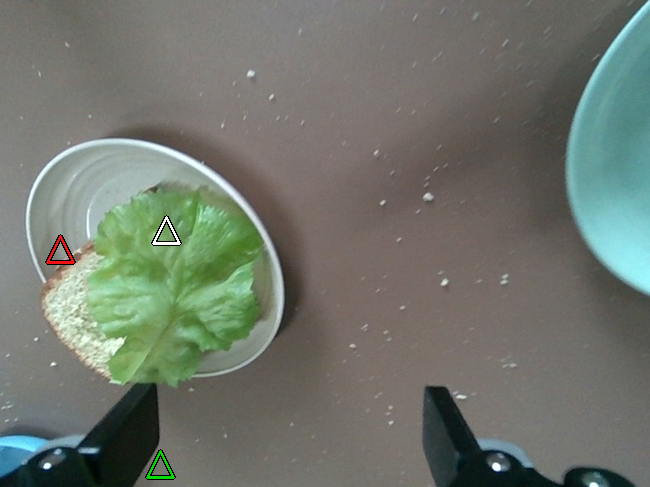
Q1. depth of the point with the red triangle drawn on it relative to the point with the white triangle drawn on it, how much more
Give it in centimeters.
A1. 5.9

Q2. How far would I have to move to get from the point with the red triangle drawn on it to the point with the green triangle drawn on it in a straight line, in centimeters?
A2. 27.8

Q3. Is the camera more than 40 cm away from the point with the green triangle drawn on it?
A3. yes

